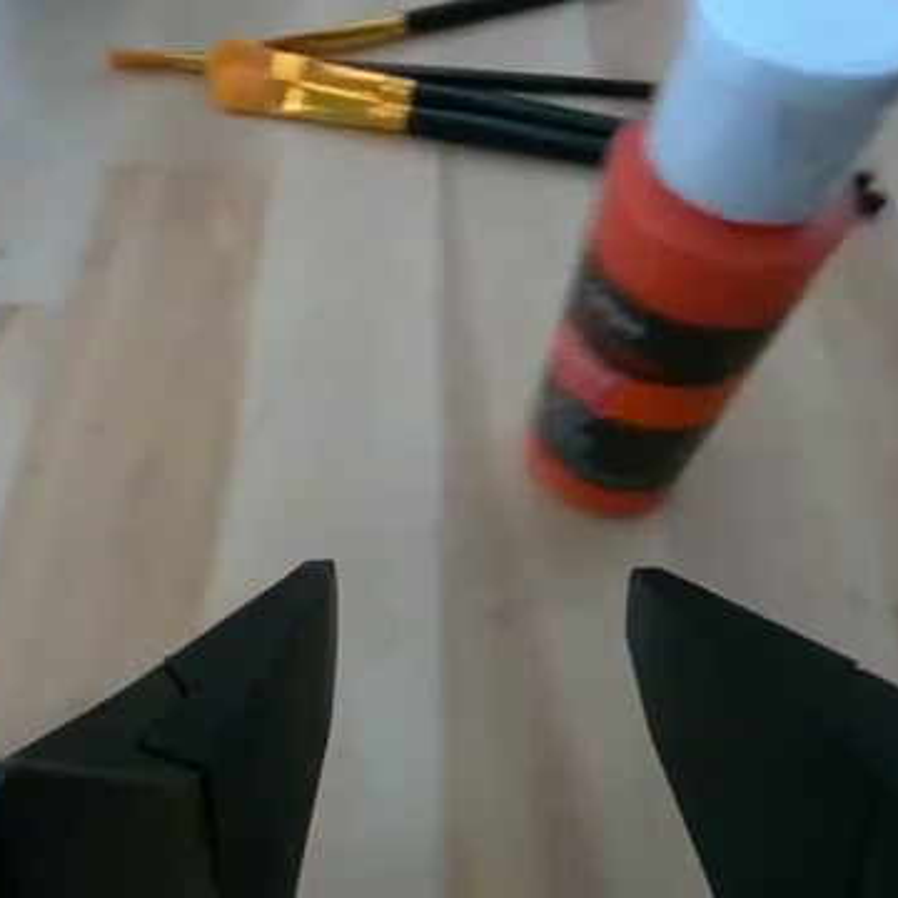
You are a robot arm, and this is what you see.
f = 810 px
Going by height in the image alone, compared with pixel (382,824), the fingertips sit higher.
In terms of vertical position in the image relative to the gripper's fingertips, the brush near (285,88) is further up.
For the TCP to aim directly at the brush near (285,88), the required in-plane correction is 45 mm left and 75 mm up.
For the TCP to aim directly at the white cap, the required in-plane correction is 31 mm right and 65 mm up.
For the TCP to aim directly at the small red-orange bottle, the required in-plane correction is 30 mm right and 48 mm up.
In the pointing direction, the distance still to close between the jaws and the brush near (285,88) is 146 mm.
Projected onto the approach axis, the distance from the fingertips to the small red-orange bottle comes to 13 mm.
